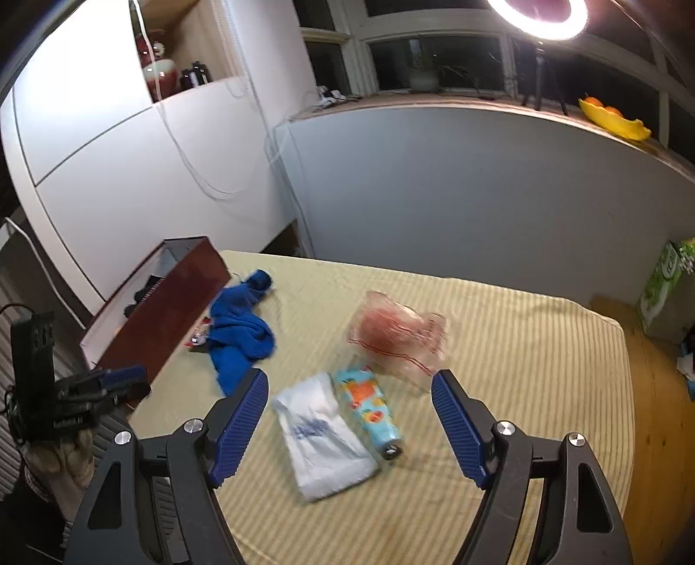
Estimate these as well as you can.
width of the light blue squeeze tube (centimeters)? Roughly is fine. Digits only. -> 3
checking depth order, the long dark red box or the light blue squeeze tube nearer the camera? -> light blue squeeze tube
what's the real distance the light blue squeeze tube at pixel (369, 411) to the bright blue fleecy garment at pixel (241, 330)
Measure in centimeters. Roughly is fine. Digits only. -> 20
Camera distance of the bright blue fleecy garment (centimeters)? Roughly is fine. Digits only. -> 33
